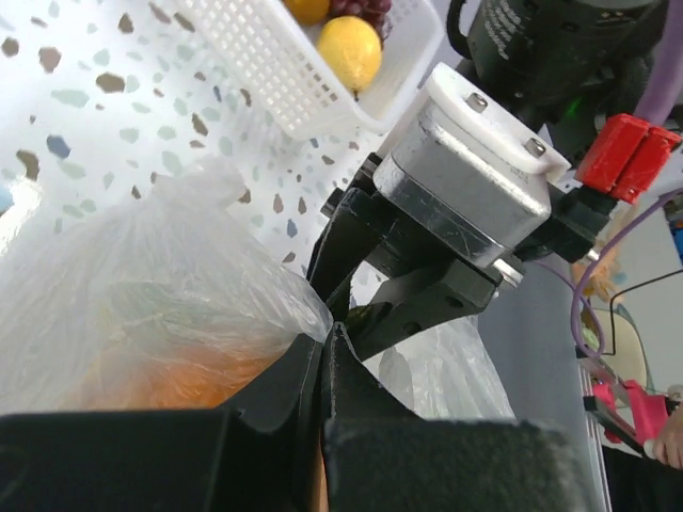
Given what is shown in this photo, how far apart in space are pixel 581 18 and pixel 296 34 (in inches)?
9.39

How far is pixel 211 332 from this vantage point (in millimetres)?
163

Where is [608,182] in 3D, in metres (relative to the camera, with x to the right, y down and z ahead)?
(0.081, -0.024, 0.128)

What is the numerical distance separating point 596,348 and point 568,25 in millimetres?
1050

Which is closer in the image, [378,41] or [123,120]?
[123,120]

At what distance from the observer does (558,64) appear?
150 mm

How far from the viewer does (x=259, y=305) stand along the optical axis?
0.163 meters

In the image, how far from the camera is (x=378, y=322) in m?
0.195

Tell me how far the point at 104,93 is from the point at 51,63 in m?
0.033

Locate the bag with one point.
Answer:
[139, 299]

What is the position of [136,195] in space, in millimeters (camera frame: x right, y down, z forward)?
(-152, -46, 295)

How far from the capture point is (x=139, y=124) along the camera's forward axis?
314 millimetres

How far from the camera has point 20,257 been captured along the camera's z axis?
23.5 cm

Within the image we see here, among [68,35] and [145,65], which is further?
[145,65]

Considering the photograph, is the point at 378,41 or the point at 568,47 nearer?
the point at 568,47

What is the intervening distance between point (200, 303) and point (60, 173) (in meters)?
0.174

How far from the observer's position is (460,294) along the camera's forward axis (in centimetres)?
15.5

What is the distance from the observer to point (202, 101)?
1.197 ft
